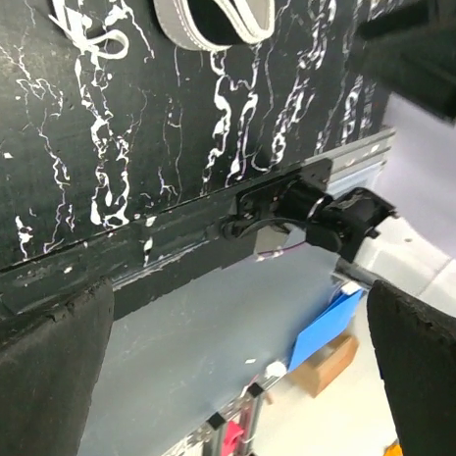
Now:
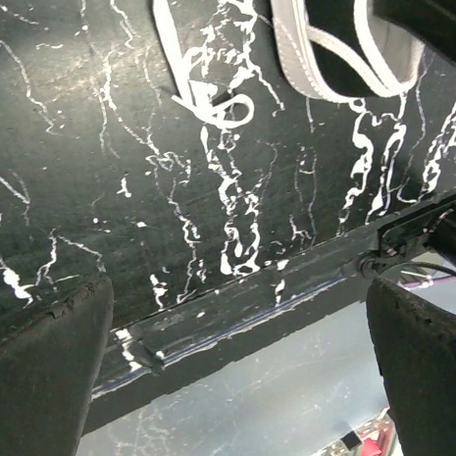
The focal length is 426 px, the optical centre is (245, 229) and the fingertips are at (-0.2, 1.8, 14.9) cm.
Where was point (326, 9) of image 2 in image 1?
out of view
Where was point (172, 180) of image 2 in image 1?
[43, 111]
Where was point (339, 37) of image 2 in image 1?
out of view
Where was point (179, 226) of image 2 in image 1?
[49, 163]
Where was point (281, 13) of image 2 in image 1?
out of view
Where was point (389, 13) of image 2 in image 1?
out of view
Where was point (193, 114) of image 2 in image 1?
[68, 40]
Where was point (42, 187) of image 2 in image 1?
out of view
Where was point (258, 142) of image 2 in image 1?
[130, 86]
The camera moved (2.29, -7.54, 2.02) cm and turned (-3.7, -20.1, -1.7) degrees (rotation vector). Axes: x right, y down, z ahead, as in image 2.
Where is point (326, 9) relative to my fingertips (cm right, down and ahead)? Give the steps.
Match in image 1: out of view, so can't triangulate
Depth: about 24.1 cm
Right of the camera: about 4.6 cm
Down from the camera: about -12.6 cm
From the fingertips = (right, down, depth) - fingertips = (4.6, -12.6, 24.1) - (-0.2, 1.8, 14.9) = (4.8, -14.4, 9.2) cm
Is that point where the fingertips would close? no
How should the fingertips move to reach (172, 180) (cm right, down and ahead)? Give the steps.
Match in image 1: (43, 111)
Lens distortion: small
With the camera's turn undone = (43, 111) rotated by (3.7, 20.1, 1.7) degrees = (207, 90)
Parallax in y = 90 - 180 = -90 px
Pixels from centre = 90 - 229 = -139 px
Depth = (focal length * move down - pixels from centre * move ahead) / parallax = (426 * (-7.54) - (-139) * 2.02) / (-90) = (-3212.04 - (-280.78)) / (-90) = -2931.26 / (-90) = 32.6 cm
Right of the camera = (x - centre x) * depth / focal length = (172 - 245) * 32.6 / 426 = -5.6 cm
Down from the camera = (y - centre y) * depth / focal length = (180 - 229) * 32.6 / 426 = -3.7 cm
From the fingertips = (right, down, depth) - fingertips = (-5.6, -3.7, 32.6) - (-0.2, 1.8, 14.9) = (-5.4, -5.5, 17.7) cm
Is that point where the fingertips would close? no
